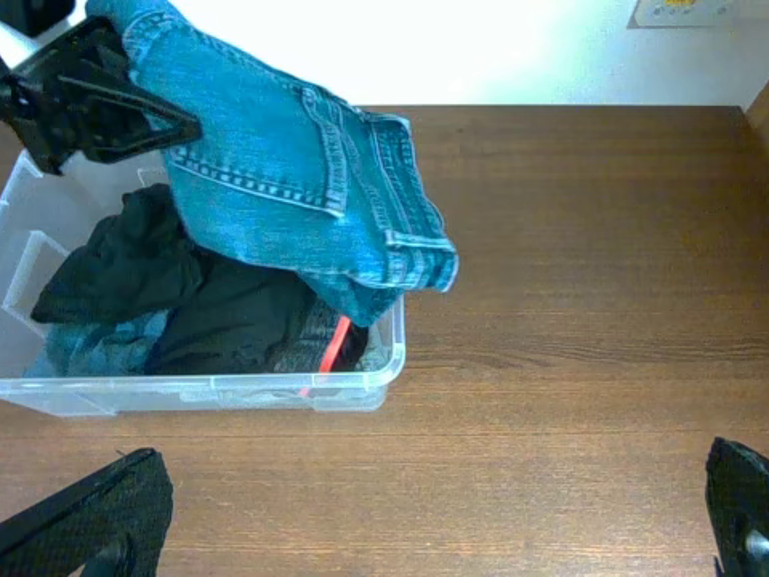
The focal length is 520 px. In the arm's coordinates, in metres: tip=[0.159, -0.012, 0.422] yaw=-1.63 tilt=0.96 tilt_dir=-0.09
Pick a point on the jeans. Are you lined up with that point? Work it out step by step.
Jeans: pixel (298, 193)
Where the gripper would land if lowered vertically: (396, 570)
Gap right in the image ≈ -0.074 m
Gap up in the image ≈ 0.213 m
Image right, in the arm's axes = (cos(yaw), sin(yaw)) = (cos(-1.63), sin(-1.63)) = (-0.059, -0.998)
Image up, in the arm's axes = (-sin(yaw), cos(yaw)) = (0.998, -0.059)
Move = gap right × image right + gap up × image up = -0.074 × (-0.059, -0.998) + 0.213 × (0.998, -0.059) = (0.217, 0.061) m
New position = tip + move = (0.159, -0.012) + (0.217, 0.061) = (0.376, 0.049) m
Length of the move = √(0.217² + 0.061²) = 0.225 m
Lined up (within 0.02 m)? 0.225 ≥ 0.02, so no
